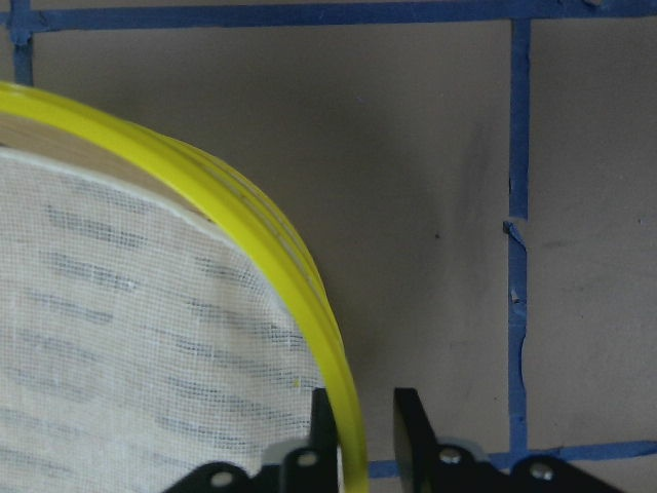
The estimated depth of the point at [299, 190] from the camera is 240 mm.
The actual distance between the point at [221, 460] and the point at [299, 190] is close to 128 mm.
The camera sees the point at [125, 475] at a depth of 208 mm.
In camera coordinates, the point at [624, 108] has a depth of 243 mm.
The image puts the point at [546, 291] at a depth of 253 mm.
Between the point at [24, 203] and the point at [125, 475], the distance is 122 mm.
The depth at the point at [197, 19] is 228 mm.
From where the picture was taken, the point at [24, 203] is about 185 mm away.
